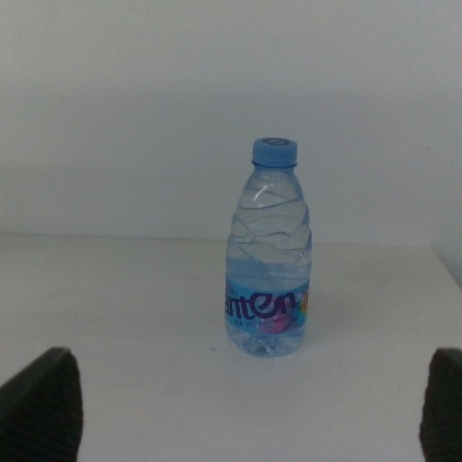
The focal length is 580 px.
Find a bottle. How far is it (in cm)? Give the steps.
Location: (270, 238)
Edge pixels: (266, 356), (272, 138)
Span in the image = √((272 - 266)² + (356 - 138)²) = 218 px
Physical span ≈ 16.9 cm
Depth = focal length · physical span / span in the image = 580 · 16.9 / 218 = 45.0 cm
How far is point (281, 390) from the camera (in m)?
0.423
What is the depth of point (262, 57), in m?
0.600
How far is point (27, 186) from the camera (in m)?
0.665
